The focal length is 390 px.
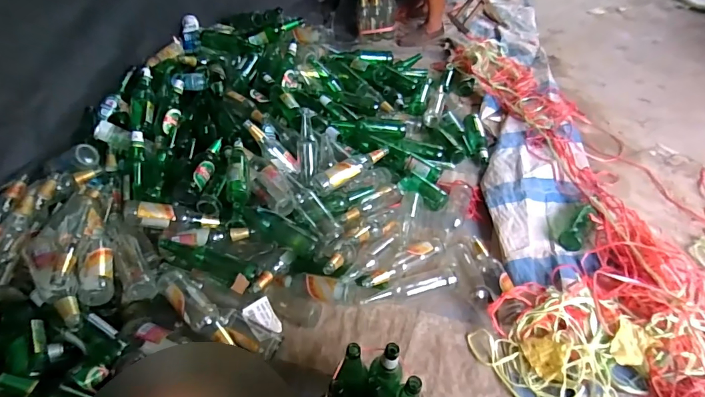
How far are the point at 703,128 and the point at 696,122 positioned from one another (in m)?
0.04

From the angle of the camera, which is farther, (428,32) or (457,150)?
(428,32)

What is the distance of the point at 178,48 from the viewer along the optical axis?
1.53 metres

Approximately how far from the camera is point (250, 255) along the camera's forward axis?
110.6cm

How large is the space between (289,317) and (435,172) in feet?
2.27

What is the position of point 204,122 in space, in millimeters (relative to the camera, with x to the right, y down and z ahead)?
(-492, -251, 1309)

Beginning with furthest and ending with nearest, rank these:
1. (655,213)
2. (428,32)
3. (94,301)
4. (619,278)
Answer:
(428,32)
(655,213)
(619,278)
(94,301)

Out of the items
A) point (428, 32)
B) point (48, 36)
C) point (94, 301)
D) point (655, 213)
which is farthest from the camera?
point (428, 32)

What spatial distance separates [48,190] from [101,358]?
1.528 ft

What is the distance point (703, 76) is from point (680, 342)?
4.330 ft

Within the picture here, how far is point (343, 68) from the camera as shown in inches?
61.46

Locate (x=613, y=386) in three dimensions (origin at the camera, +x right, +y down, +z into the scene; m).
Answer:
(0.584, 0.420, 0.884)

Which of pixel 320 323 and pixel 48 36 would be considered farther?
pixel 48 36

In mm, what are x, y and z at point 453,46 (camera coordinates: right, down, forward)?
(510, -765, 1992)

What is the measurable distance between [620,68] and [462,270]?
59.55 inches

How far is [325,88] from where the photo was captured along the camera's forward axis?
60.14 inches

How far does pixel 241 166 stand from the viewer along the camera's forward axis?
1174mm

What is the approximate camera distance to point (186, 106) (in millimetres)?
1334

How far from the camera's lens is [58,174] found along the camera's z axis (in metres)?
1.07

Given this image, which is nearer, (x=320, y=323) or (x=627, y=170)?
(x=320, y=323)

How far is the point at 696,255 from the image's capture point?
1132mm

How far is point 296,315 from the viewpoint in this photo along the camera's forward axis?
3.419 ft

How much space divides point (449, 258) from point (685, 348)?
1.833 ft
